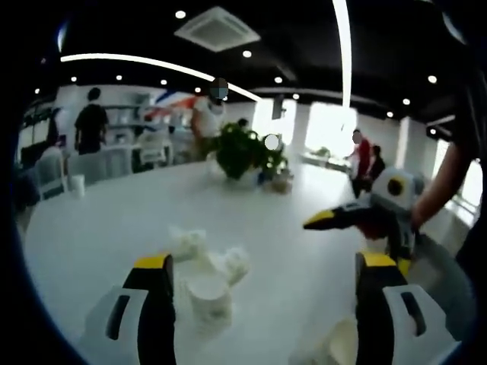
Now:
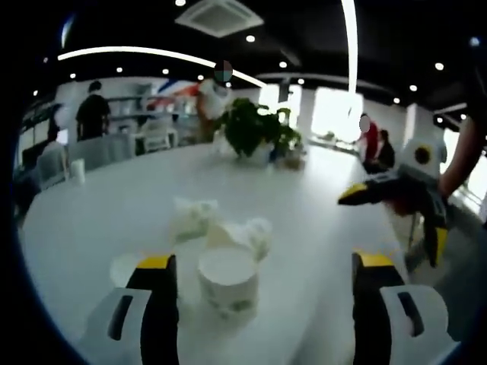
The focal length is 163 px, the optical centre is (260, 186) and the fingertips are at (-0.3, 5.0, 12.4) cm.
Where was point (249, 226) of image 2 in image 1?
[228, 255]
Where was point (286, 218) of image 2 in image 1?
[266, 243]
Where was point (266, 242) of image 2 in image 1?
[243, 267]
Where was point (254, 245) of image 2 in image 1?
[231, 271]
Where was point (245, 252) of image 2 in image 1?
[222, 277]
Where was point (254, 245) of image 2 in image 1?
[231, 270]
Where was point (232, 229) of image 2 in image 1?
[214, 258]
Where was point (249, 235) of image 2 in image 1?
[227, 263]
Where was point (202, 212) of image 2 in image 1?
[192, 240]
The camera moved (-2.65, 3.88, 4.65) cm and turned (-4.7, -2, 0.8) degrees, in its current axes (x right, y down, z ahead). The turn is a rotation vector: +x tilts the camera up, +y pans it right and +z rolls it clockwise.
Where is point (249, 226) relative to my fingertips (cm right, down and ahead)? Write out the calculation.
Same point in image 1: (228, 255)
Lens distortion: too large to triangulate
Depth by eye ≈ 21.8 cm
Right of the camera = (x − centre x) × depth / focal length = (249 − 260) × 21.8 / 163 = -1.5 cm
Down from the camera = (y − centre y) × depth / focal length = (226 − 186) × 21.8 / 163 = 5.3 cm
From the fingertips = (right, down, depth) − fingertips = (-1.5, 5.3, 21.8) − (-0.3, 5.0, 12.4) = (-1.2, 0.3, 9.4) cm
If I closed now, would that point be between the fingertips? no
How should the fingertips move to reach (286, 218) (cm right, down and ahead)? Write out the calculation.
Same point in image 1: (266, 243)
Lens distortion: small
Without the rotation = (266, 243) rotated by (4.7, 2, -0.8) degrees = (272, 228)
Disparity in x = 272 − 286 = -14 px
Pixels from centre = 272 − 260 = 12 px
Depth = (focal length × move right − pixels from centre × move ahead) / disparity = (163 × (-2.65) − 12 × 4.65) / (-14) = (-431.95 − 55.8) / (-14) = -487.75 / (-14) = 34.8 cm
Right of the camera ≈ 5.8 cm
Down from the camera ≈ 6.9 cm
From the fingertips = (right, down, depth) − fingertips = (5.8, 6.9, 34.8) − (-0.3, 5.0, 12.4) = (6.1, 1.9, 22.4) cm
If I closed now, would that point be between the fingertips? no
